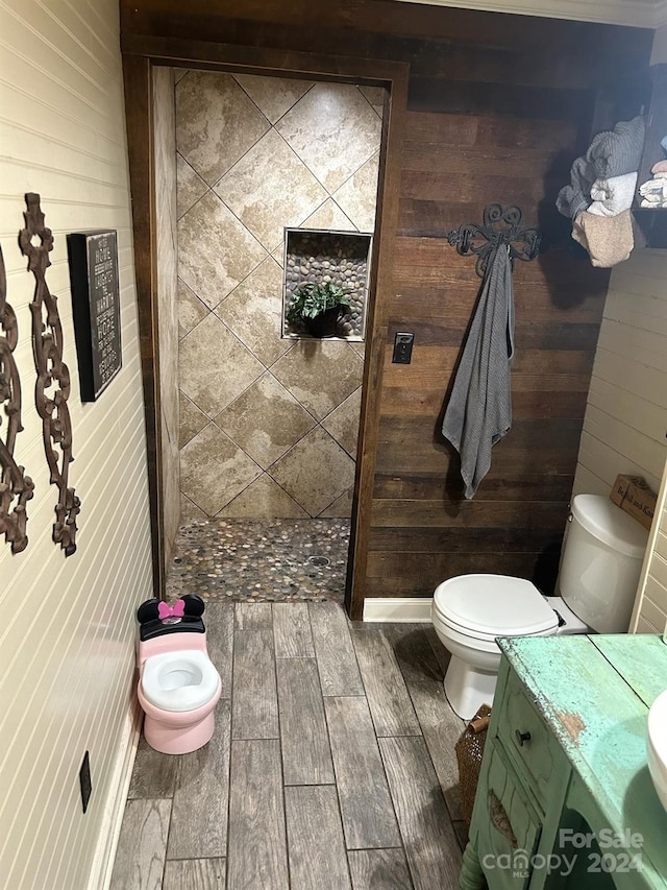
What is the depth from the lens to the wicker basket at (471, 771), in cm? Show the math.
Edges: (489, 706), (467, 828)
Physical size parallel to the image plane: about 36.0 cm
Size in the image = sqrt((489 - 467)^2 + (828 - 706)^2) = 124 px
Focal length: about 660 px
Depth = focal length * physical size / size in the image = 660 * 36.0 / 124 = 191.6 cm
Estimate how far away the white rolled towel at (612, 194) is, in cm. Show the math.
Edges: (590, 193), (634, 193)
Physical size parallel to the image plane: about 14.4 cm
Size in the image = 634 - 590 = 44 px
Depth = focal length * physical size / size in the image = 660 * 14.4 / 44 = 216.0 cm
